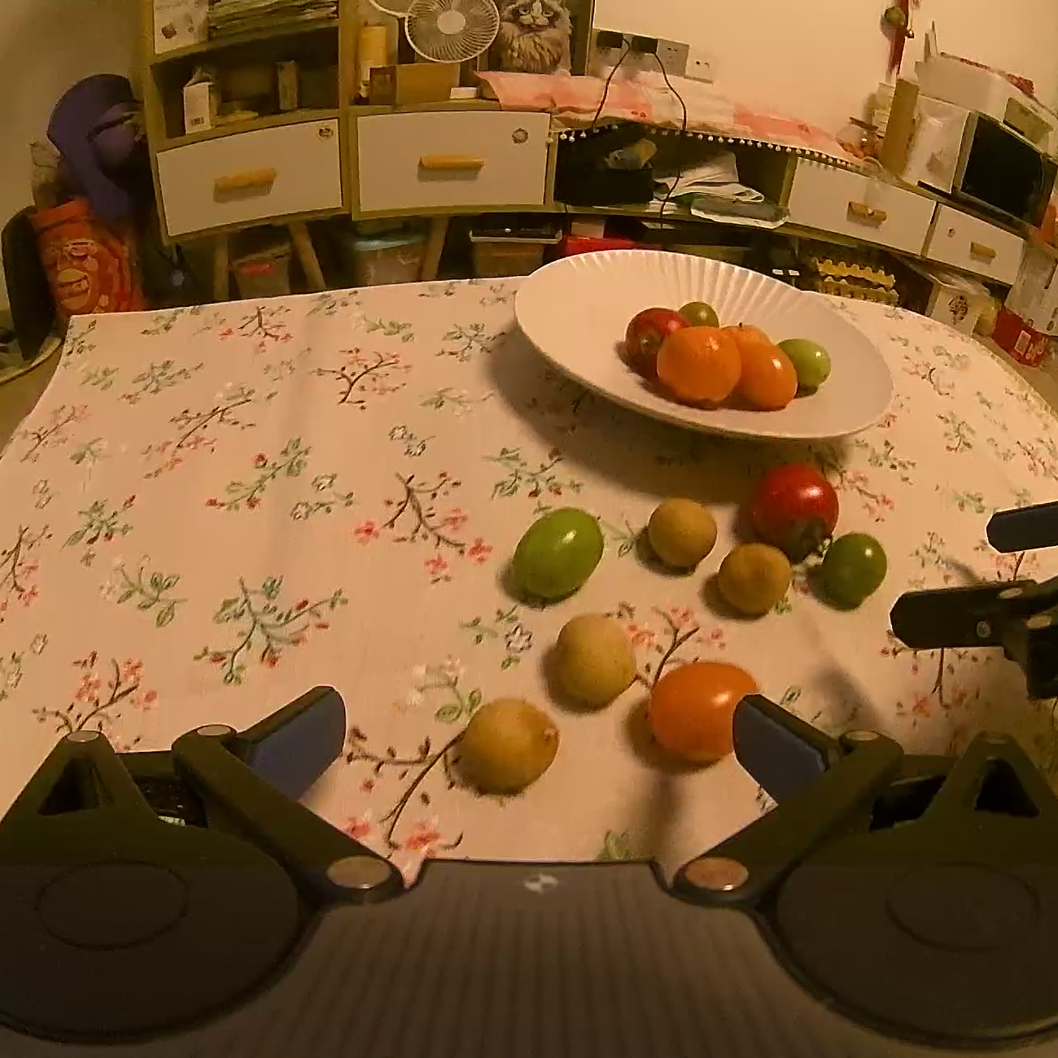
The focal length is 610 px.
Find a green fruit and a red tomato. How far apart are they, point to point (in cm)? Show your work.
Green fruit: pixel (558, 554), depth ≈ 21.0 cm
Red tomato: pixel (792, 507), depth ≈ 22.6 cm
Difference across the image ≈ 9.6 cm
Depth difference = 22.6 - 21.0 = 1.6 cm
Total distance = sqrt(difference across the image^2 + depth difference^2) = sqrt(9.6^2 + 1.6^2) = 9.7 cm
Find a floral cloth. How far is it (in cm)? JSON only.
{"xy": [233, 489], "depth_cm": 24.5}
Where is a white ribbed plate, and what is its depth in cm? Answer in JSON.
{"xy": [583, 326], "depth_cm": 32.6}
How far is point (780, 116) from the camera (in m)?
1.051
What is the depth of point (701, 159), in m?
1.083
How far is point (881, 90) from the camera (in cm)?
107.6
